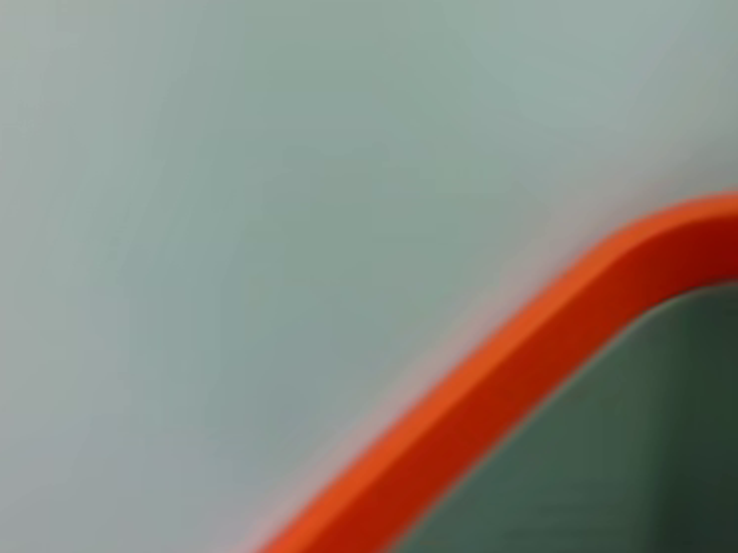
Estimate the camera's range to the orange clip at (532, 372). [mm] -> Roughly 315 mm.
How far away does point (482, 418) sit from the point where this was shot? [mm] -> Roughly 309 mm.
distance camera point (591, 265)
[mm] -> Roughly 316 mm.
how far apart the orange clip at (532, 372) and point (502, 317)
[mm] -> Roughly 16 mm.
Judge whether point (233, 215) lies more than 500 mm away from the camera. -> No.
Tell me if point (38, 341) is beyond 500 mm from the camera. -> No.
